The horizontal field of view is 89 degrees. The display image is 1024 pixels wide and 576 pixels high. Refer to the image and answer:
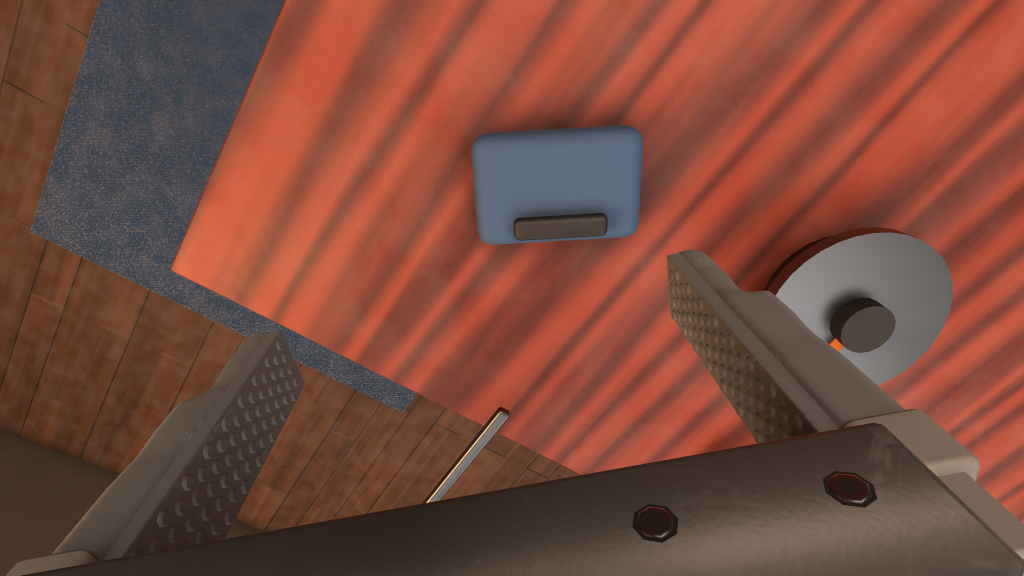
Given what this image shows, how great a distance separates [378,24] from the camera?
258 millimetres

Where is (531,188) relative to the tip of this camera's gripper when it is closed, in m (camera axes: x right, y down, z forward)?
(0.020, -0.062, 0.122)

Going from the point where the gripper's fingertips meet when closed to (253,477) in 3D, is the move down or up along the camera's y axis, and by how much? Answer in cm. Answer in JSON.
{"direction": "down", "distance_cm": 3.5}

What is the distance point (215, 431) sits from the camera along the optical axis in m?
0.11

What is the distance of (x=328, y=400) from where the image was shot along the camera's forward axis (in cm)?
126.7

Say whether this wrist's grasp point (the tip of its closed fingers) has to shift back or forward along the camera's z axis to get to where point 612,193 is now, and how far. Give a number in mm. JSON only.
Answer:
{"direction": "forward", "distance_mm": 124}

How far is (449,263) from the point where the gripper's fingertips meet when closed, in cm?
16.6

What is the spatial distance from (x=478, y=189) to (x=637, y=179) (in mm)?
84

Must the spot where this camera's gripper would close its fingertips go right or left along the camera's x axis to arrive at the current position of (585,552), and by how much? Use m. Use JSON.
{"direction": "right", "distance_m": 0.017}

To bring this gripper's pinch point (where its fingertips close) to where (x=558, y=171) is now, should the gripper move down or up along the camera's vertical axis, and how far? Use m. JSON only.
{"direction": "up", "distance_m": 0.070}

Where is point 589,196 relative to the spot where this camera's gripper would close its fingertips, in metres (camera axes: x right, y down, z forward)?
(0.051, -0.058, 0.124)

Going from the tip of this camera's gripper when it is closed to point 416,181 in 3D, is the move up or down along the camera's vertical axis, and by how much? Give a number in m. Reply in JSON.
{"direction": "up", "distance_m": 0.070}

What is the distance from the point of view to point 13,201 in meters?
1.04

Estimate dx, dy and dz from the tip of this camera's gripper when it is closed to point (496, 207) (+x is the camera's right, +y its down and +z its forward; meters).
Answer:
(0.002, -0.053, 0.125)

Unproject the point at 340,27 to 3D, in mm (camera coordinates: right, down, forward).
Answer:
(-85, -129, 258)

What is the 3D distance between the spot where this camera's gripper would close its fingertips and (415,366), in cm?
20.5

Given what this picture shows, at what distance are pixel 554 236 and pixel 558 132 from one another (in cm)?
5.3

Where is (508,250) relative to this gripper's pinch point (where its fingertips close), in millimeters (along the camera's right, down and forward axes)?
(8, -32, 160)

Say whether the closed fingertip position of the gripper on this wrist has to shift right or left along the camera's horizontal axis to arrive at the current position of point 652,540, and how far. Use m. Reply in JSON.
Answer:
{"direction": "right", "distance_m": 0.024}

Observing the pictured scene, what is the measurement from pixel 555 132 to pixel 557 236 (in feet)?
0.17
